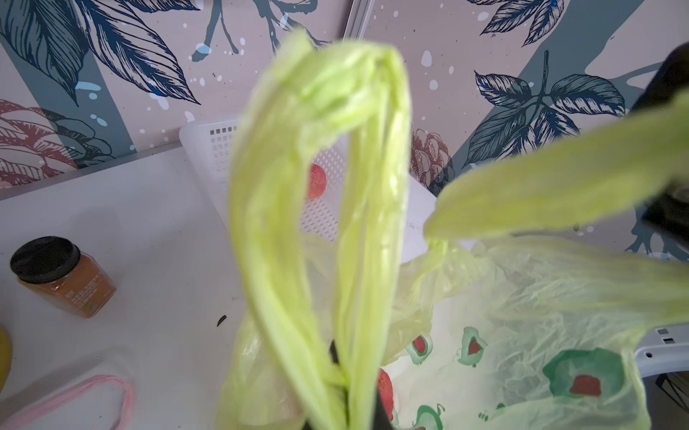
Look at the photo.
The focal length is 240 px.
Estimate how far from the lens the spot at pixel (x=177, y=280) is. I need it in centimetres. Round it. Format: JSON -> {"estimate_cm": 35}
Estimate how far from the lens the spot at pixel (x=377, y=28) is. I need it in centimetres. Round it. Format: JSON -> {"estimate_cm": 67}
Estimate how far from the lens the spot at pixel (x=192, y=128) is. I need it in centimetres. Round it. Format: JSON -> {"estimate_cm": 39}
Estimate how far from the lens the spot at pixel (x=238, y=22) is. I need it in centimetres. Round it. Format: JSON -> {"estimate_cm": 49}
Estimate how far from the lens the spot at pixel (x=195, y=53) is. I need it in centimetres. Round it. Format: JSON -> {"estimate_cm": 47}
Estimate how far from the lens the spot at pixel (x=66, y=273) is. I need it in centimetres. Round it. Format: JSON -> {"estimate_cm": 24}
